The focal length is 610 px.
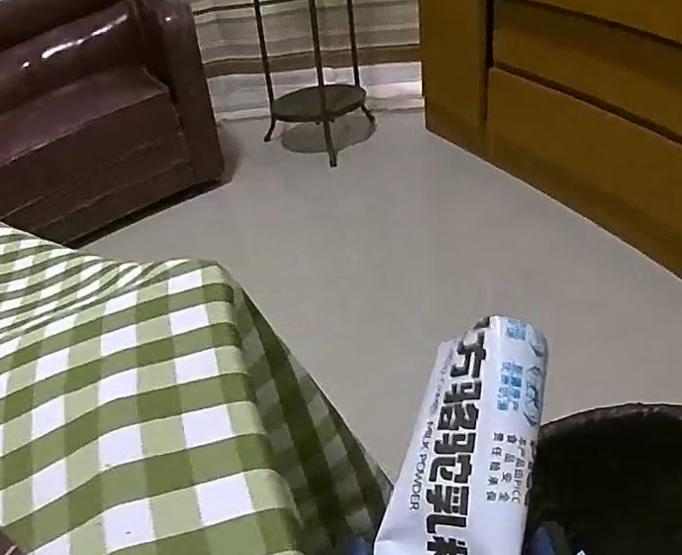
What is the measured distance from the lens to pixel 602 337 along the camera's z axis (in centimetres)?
100.4

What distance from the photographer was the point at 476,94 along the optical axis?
1.489 meters

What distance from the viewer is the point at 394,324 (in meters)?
1.122

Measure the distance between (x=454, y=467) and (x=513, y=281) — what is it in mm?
1112

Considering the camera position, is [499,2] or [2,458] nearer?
[2,458]

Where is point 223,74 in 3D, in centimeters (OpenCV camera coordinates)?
(-42.7, -71.8, 203.5)

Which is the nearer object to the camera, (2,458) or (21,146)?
(2,458)

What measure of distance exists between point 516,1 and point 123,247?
44.02 inches

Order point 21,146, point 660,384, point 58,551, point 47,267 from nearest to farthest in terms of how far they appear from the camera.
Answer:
1. point 58,551
2. point 47,267
3. point 660,384
4. point 21,146

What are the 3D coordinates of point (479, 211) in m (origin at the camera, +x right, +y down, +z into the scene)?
(0.318, -0.159, 1.395)

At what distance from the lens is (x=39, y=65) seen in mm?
1641

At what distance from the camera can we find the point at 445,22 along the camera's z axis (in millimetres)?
1472

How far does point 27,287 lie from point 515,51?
122.6cm

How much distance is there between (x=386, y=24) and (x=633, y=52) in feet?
3.196

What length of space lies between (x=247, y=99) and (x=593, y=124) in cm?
124.3

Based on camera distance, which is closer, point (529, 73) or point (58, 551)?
point (58, 551)

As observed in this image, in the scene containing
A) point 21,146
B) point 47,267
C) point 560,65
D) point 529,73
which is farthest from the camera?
point 21,146

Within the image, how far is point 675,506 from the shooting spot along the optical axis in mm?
254

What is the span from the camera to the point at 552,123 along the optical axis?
1.276 meters

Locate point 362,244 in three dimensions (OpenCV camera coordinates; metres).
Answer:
(0.047, -0.074, 1.354)

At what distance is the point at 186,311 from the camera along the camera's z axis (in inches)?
8.96

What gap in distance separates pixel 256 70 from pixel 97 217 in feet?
2.469

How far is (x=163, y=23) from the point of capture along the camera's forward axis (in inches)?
56.20
